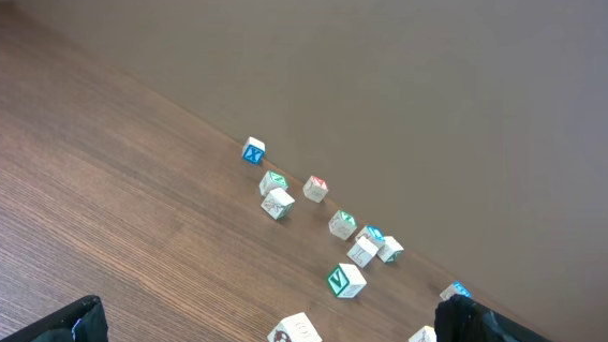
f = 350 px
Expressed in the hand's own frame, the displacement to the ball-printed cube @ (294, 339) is 0.014 m right, 0.169 m down and 0.137 m forward.
